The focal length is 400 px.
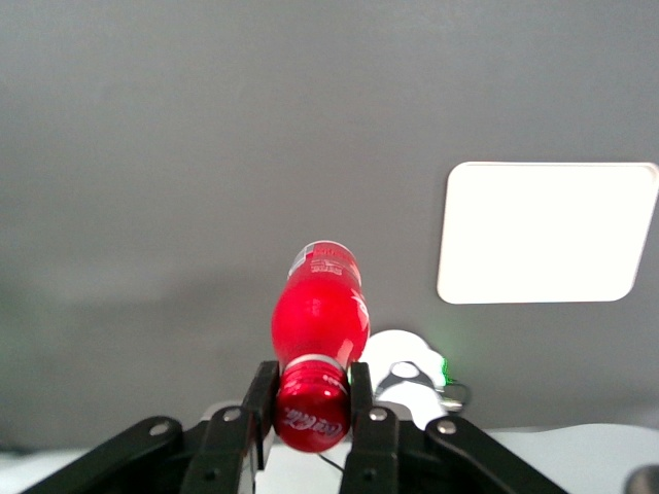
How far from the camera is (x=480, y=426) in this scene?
86.1 centimetres

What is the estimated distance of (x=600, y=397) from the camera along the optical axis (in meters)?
0.854

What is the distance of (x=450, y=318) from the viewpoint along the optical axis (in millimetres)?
769

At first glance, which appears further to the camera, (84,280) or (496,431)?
(496,431)

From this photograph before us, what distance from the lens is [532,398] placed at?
844 mm

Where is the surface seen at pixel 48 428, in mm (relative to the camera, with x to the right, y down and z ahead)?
(-585, 372, 806)

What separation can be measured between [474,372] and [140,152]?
749 millimetres

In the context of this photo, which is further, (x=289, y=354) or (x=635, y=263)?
(x=635, y=263)

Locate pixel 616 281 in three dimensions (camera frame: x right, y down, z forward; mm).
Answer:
(543, 65, 756)

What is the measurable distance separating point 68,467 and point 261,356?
0.712 metres

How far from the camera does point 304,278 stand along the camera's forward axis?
0.202m

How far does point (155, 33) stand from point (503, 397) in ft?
3.050

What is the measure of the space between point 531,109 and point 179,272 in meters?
0.665

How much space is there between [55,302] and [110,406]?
24.2cm

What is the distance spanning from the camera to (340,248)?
0.282 metres

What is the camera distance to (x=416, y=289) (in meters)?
0.745

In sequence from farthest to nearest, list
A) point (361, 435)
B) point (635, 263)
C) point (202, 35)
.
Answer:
point (635, 263)
point (202, 35)
point (361, 435)

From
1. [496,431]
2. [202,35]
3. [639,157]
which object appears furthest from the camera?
[496,431]

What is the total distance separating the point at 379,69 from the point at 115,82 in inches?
16.09

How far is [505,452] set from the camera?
9.2 centimetres

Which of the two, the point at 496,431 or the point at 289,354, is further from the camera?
the point at 496,431

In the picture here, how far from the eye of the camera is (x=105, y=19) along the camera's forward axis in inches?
22.77

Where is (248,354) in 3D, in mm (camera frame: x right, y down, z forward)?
(-167, 209, 774)
